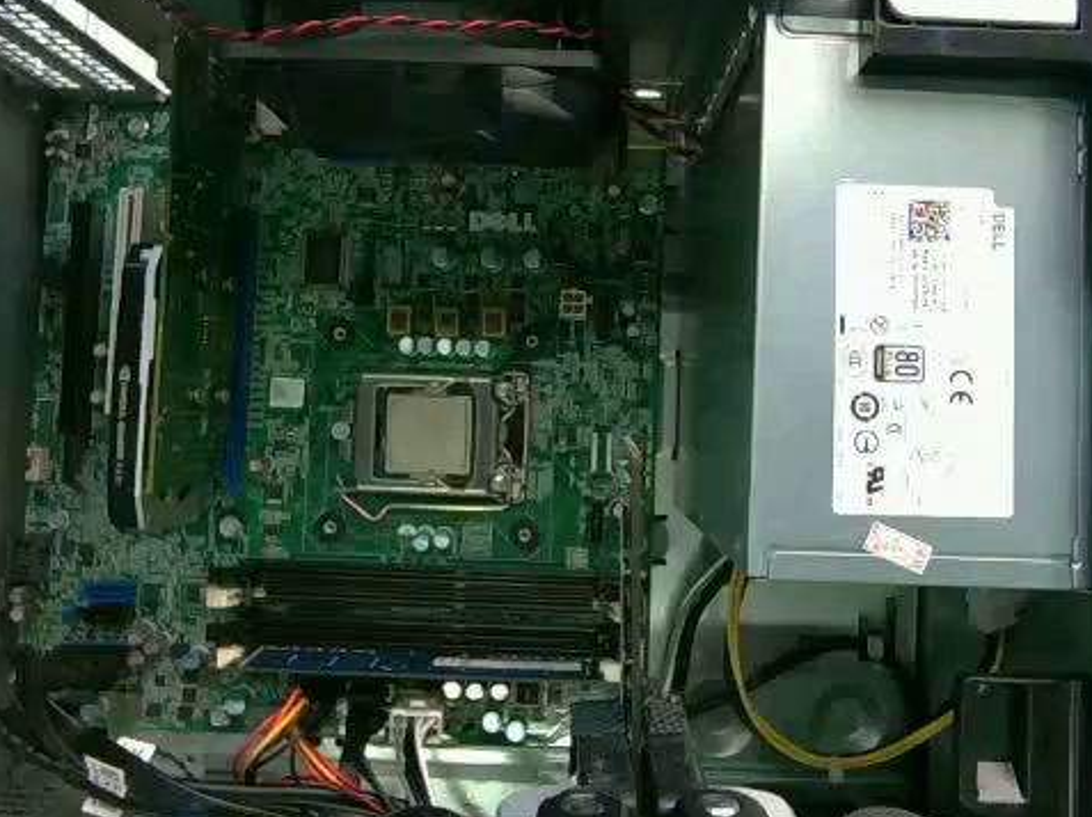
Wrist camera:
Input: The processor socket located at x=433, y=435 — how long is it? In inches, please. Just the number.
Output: 2.6
